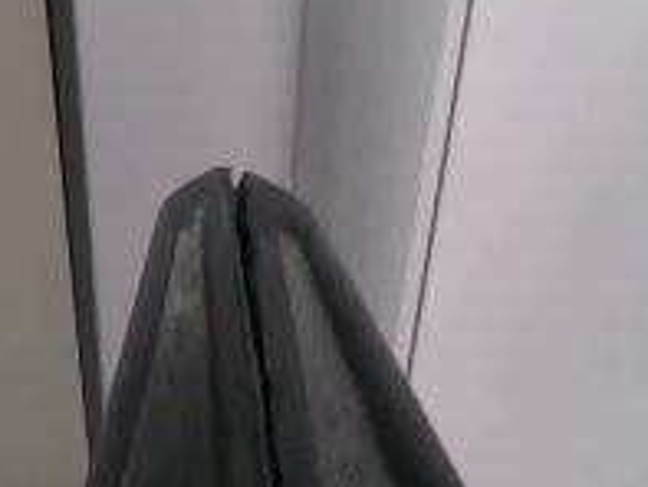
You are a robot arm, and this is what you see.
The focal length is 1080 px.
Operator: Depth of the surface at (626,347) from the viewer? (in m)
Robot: Approximately 0.682 meters.
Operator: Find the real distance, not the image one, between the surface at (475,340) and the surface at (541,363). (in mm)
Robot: Just about 52 millimeters.
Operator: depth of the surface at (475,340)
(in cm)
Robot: It's roughly 65.0 centimeters from the lens.
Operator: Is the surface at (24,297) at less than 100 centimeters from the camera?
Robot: Yes
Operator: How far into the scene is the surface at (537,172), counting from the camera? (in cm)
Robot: 58.3 centimeters, roughly.
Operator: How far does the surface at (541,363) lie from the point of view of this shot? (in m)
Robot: Around 0.676 meters.
